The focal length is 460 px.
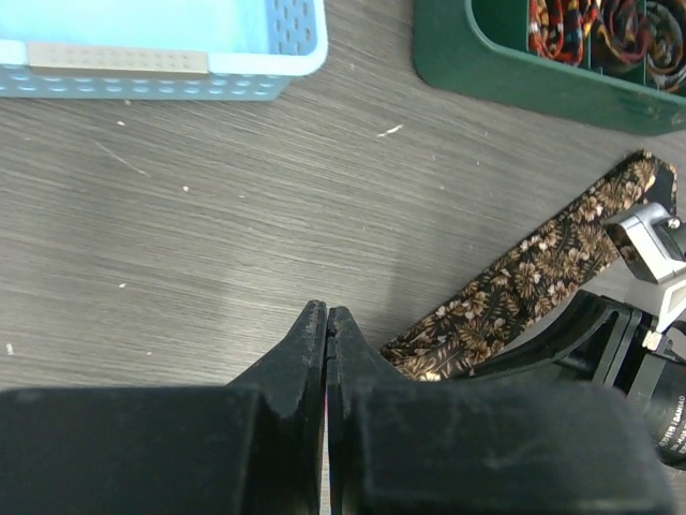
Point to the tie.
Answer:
(521, 274)

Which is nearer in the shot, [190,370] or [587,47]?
[190,370]

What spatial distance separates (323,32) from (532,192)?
243 millimetres

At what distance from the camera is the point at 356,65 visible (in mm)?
349

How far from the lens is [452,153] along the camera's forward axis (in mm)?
377

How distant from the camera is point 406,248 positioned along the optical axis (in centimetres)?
35.7

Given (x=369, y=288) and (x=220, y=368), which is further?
(x=369, y=288)

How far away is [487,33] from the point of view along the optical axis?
358 mm

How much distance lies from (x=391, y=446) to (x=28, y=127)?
12.40 inches

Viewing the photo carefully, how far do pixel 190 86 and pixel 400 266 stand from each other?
19.1cm

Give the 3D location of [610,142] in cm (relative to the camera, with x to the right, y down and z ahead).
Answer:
(25.5, -11.0, 44.5)

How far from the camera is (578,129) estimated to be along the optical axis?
430mm

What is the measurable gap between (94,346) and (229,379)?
8.5 cm

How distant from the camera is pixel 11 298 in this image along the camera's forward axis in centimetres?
25.9

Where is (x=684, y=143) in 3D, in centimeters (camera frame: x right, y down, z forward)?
(35.4, -11.8, 48.5)

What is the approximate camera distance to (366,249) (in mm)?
344

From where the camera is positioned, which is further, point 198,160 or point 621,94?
point 621,94

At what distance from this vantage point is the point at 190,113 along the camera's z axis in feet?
0.990
